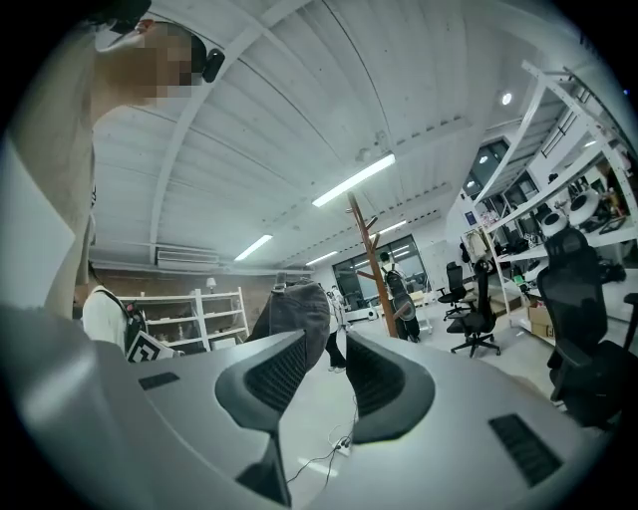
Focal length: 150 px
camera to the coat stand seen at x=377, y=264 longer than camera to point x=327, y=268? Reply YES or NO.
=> NO.
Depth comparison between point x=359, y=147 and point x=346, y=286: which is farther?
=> Point x=346, y=286.
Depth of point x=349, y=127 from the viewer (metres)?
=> ~1.35 m.
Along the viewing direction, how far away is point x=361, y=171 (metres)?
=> ~1.60 m.
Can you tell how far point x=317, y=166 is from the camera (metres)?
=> ~1.83 m.
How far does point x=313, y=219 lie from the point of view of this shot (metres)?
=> ~3.18 m.
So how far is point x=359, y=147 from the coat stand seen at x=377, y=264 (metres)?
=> ~1.80 m.
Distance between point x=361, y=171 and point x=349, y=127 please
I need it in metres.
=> ~0.52 m.
